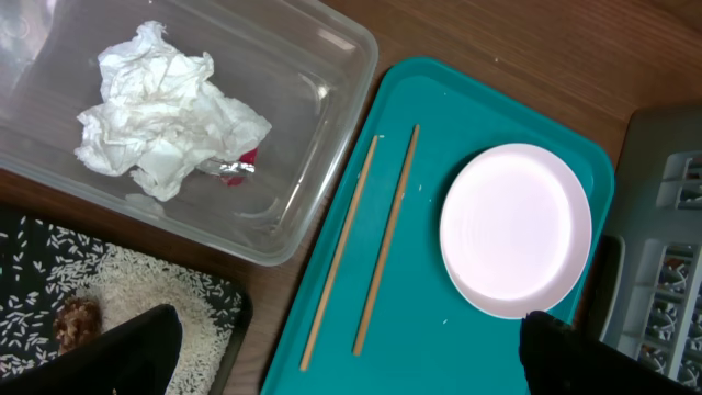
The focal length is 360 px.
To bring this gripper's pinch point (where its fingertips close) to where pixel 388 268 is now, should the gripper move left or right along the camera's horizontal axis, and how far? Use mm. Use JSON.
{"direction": "right", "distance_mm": 38}

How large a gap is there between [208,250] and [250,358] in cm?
10.9

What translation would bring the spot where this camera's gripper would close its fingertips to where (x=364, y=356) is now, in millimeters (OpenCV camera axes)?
(13, 124, 261)

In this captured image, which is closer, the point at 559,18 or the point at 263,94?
the point at 263,94

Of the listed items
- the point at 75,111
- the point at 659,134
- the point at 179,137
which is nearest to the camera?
the point at 179,137

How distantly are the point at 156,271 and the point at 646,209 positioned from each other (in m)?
0.503

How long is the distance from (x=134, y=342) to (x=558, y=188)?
0.431m

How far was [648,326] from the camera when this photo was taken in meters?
0.354

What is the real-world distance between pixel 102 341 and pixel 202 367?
287 mm

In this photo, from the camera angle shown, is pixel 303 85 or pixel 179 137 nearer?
pixel 179 137

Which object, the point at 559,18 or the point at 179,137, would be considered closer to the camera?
the point at 179,137

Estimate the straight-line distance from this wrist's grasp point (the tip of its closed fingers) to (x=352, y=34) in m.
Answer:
0.220

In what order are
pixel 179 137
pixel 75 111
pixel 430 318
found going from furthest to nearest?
pixel 430 318, pixel 75 111, pixel 179 137

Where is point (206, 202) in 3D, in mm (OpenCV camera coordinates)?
(-133, 4, 324)

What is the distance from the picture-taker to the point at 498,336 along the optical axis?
1.281 feet

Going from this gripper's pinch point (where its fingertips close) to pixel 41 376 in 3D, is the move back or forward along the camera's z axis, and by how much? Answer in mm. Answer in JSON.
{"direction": "back", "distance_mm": 37}

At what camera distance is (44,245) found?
296 millimetres

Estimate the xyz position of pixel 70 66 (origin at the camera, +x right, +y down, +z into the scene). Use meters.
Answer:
(-0.243, -0.114, 0.303)

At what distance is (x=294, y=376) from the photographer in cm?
34.0

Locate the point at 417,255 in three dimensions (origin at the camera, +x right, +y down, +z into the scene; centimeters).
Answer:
(6.7, 5.9, 37.1)

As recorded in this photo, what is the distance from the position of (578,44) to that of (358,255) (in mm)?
364

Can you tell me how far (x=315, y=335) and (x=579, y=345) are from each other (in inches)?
11.85

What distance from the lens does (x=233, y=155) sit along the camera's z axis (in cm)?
28.1

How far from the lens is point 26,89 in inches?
11.68

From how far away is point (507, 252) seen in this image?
392mm

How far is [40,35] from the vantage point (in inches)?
11.74

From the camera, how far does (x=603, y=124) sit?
42.8 cm
